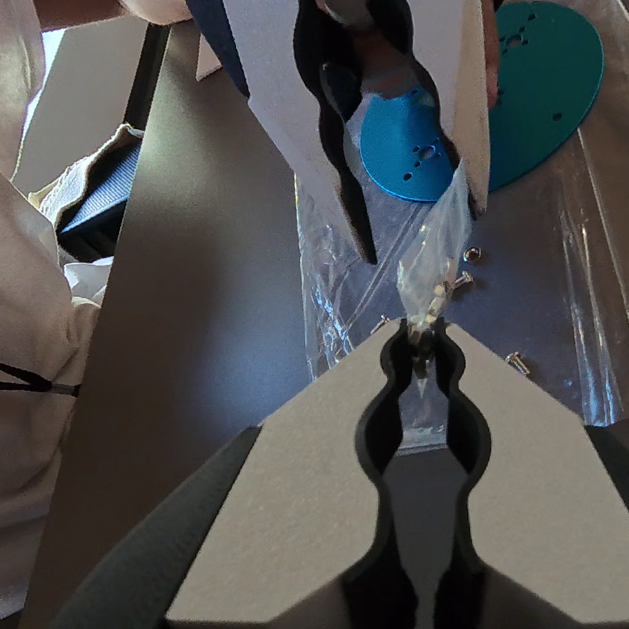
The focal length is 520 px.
### How far off is the surface at x=205, y=355 from whoever took this picture (inches)? Format: JSON
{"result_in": 10.8}

### Guess how far the surface at x=256, y=471 is from the lens. I need it in inches. Format: JSON
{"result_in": 3.4}

### does the surface at x=302, y=146 exceed 20 in in distance from the camera
Format: JSON
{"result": false}

### Now determine: the surface at x=234, y=473 or the surface at x=282, y=586, which is farther from the camera? Format: JSON
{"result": "surface at x=234, y=473"}

### Which is nearer to us in this shot, the surface at x=268, y=13 or the surface at x=340, y=395? Format: JSON
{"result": "surface at x=340, y=395"}

### What's the length of the vector from the surface at x=340, y=395 to the surface at x=234, y=473 (inches)? Format: JSON
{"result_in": 1.0}

### Give me the direct distance from the surface at x=256, y=471 to the surface at x=282, y=586. I need it in inches. Format: JSON
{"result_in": 0.9}

